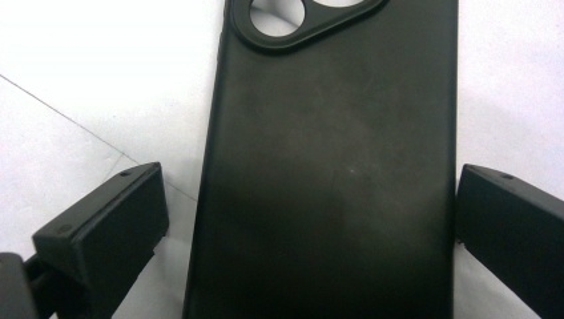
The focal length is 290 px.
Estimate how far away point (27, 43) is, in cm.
10.4
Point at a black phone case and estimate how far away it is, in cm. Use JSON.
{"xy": [323, 231], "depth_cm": 7.9}
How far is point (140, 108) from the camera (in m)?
0.100
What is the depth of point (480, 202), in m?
0.072
